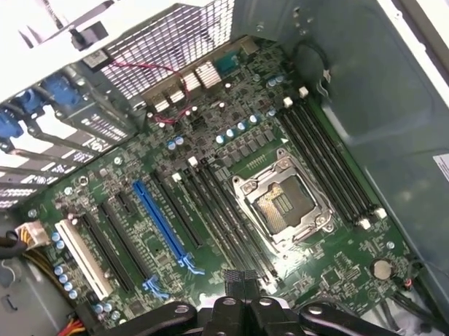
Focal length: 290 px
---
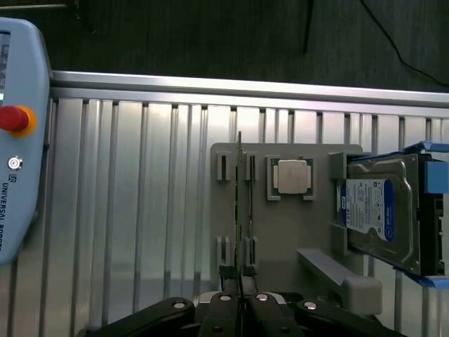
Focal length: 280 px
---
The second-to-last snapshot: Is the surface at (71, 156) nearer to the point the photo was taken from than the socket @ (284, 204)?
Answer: yes
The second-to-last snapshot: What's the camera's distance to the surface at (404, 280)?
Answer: 29.1 cm
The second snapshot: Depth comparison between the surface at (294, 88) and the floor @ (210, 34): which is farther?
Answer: the floor @ (210, 34)
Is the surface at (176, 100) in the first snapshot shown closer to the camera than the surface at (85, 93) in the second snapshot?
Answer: yes
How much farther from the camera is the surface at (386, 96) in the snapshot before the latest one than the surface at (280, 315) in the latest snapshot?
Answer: 12.0 cm
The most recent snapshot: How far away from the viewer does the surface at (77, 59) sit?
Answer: 119.0 cm
